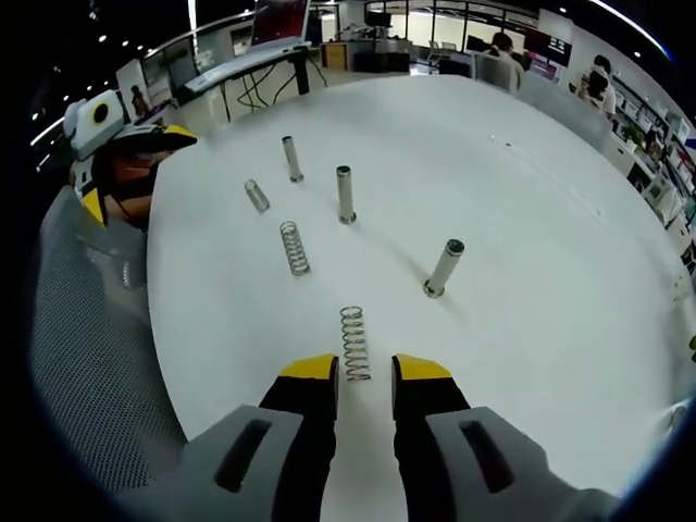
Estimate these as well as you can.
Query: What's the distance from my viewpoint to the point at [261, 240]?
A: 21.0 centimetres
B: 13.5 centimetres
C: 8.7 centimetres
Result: A
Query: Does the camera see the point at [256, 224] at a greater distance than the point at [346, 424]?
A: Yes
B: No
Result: A
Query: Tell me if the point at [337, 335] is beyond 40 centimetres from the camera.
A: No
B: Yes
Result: A
